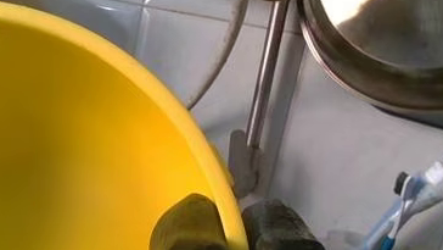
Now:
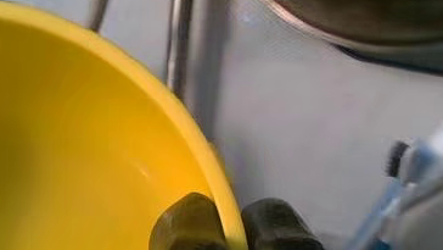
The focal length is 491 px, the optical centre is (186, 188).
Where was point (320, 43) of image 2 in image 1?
[360, 101]
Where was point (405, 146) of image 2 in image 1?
[406, 175]
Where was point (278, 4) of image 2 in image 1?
[332, 72]
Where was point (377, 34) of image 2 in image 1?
[398, 100]
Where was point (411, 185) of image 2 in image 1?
[409, 202]
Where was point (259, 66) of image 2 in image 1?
[316, 112]
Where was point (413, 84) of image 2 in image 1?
[423, 134]
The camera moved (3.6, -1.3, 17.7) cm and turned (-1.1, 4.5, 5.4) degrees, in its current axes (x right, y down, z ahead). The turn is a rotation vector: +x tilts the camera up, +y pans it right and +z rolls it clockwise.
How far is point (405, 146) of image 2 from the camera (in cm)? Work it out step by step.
Match in image 1: (406, 175)
Lens distortion: small
With the camera's turn undone = (406, 175) rotated by (1.1, -4.5, -5.4) degrees = (359, 148)
Shift in x = 359 - 405 = -46 px
Pixels from centre = 359 - 186 = 173 px
Depth = (focal length * move right - pixels from centre * move ahead) / shift = (491 * 3.6 - 173 * 17.7) / (-46) = (1767.6 - 3062.1) / (-46) = -1294.5 / (-46) = 28.1 cm
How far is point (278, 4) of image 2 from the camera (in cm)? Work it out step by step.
Match in image 1: (332, 72)
Lens distortion: small
With the camera's turn undone = (332, 72) rotated by (1.1, -4.5, -5.4) degrees = (280, 53)
Shift in y = 53 - 4 = 49 px
Pixels from centre = 53 - 188 = -135 px
Depth = (focal length * move down - pixels from centre * move ahead) / shift = (491 * (-1.3) - (-135) * 17.7) / 49 = (-638.3 - (-2389.5)) / 49 = 1751.2 / 49 = 35.7 cm
